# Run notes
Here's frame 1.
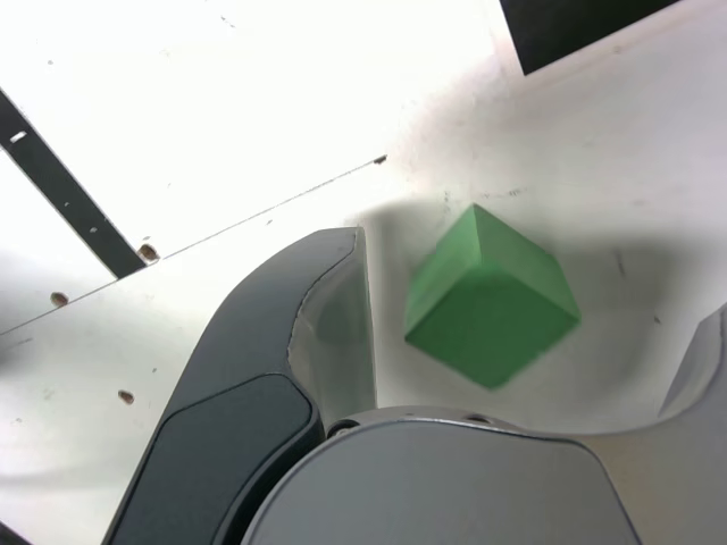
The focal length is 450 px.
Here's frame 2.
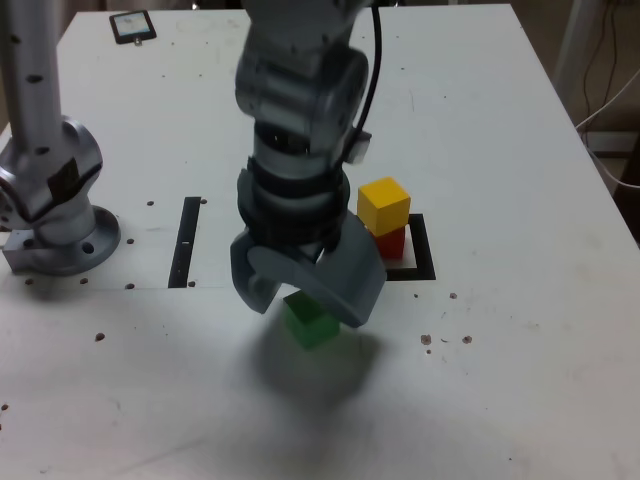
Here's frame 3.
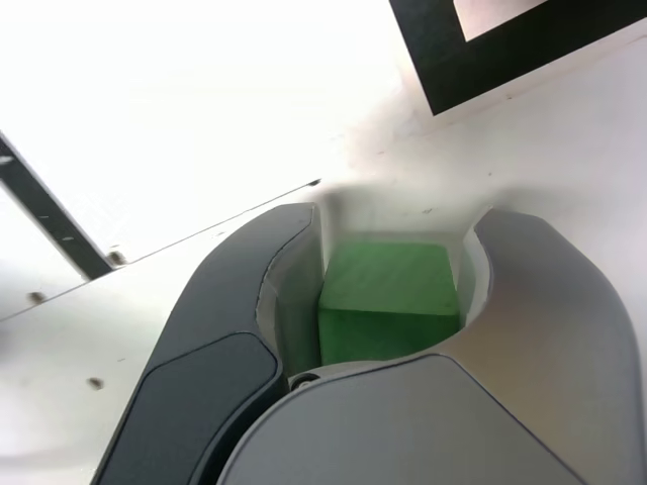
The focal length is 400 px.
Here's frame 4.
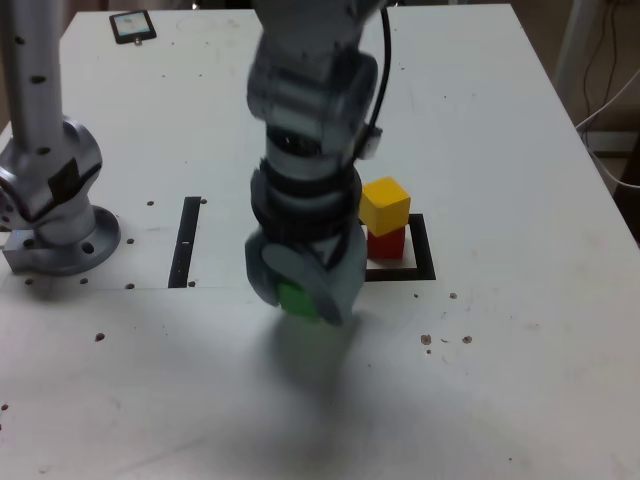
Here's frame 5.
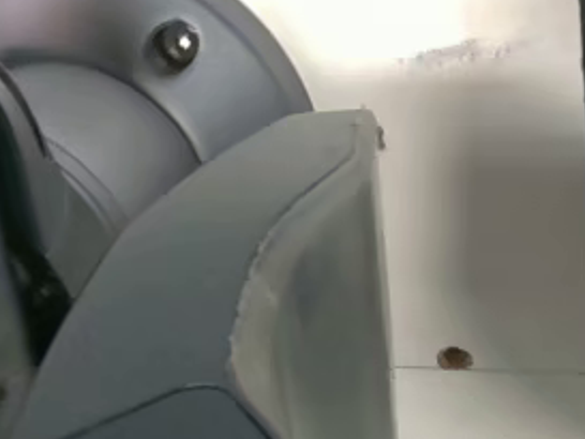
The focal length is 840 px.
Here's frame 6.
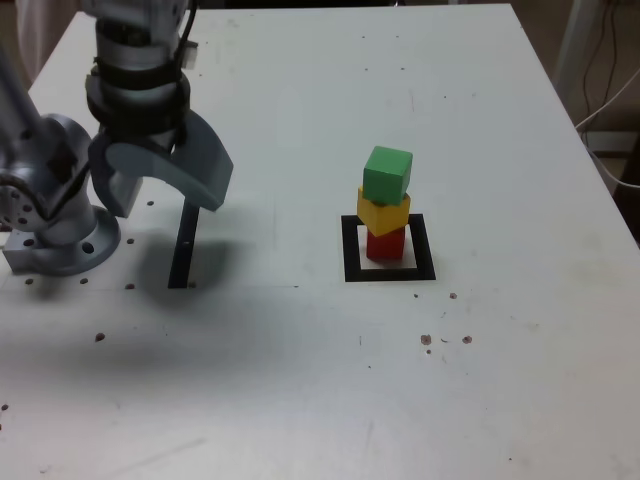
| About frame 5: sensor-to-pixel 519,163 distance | 19.6 centimetres |
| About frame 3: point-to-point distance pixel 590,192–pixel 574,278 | 9.5 centimetres |
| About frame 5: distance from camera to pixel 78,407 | 7.7 centimetres |
